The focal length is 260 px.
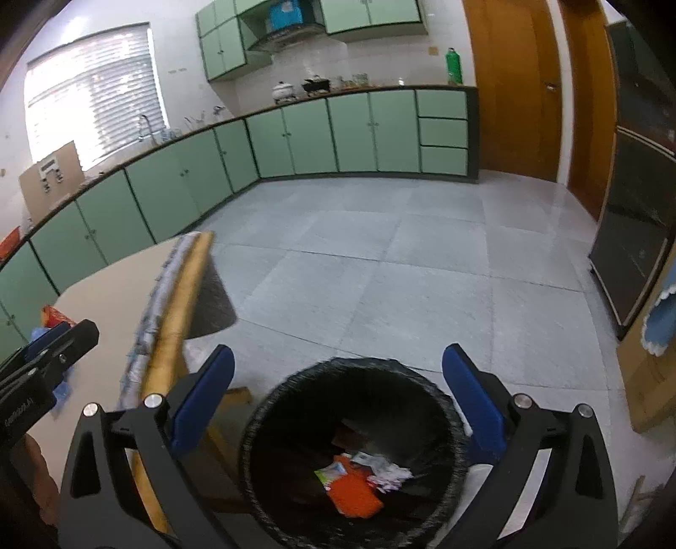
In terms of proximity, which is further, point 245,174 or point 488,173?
point 245,174

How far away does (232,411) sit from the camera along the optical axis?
65.4cm

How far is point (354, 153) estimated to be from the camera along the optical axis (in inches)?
78.12

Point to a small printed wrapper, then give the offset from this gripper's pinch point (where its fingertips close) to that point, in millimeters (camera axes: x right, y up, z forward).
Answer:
[332, 471], offset (-16, -365, 294)

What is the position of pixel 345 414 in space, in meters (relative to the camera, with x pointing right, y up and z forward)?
(0.012, -0.271, 0.457)

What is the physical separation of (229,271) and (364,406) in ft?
3.514

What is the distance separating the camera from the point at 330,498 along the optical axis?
38.3 cm

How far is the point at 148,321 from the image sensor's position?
0.258 meters

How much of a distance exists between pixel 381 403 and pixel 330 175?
212.9 centimetres

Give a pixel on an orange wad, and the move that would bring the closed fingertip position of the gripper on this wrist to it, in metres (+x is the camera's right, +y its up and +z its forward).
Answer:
[353, 492], offset (0.025, -0.368, 0.230)

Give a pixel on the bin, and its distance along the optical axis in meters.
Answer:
[262, 427], 0.362 meters

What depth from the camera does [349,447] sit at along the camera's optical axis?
0.485m

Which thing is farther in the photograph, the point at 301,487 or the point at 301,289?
the point at 301,289

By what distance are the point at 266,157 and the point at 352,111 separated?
3.312 ft

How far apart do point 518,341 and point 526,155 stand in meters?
2.055

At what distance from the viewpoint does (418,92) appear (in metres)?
1.455

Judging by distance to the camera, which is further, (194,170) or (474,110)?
(194,170)

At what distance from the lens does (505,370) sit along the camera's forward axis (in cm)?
62.3

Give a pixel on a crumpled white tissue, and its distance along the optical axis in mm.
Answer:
[387, 473], 403 mm

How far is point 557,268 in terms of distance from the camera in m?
0.895

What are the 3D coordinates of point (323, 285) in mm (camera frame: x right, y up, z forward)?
(-66, -37, 1066)
